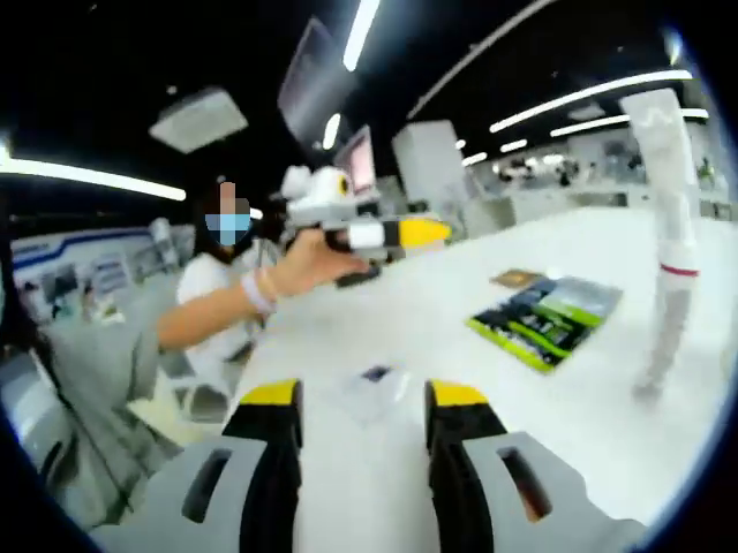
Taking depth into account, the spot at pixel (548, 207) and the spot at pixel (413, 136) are 2838 mm apart.
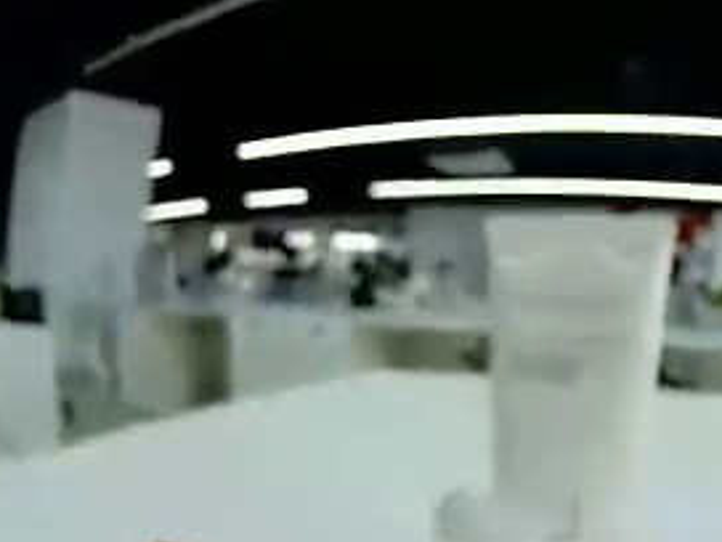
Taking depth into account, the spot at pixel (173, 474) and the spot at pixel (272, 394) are 365 mm apart.
